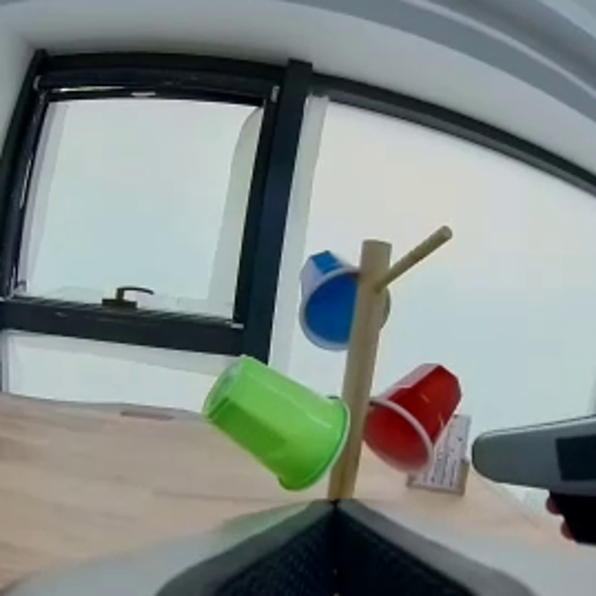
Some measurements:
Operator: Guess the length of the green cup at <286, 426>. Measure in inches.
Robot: 3.4 inches.
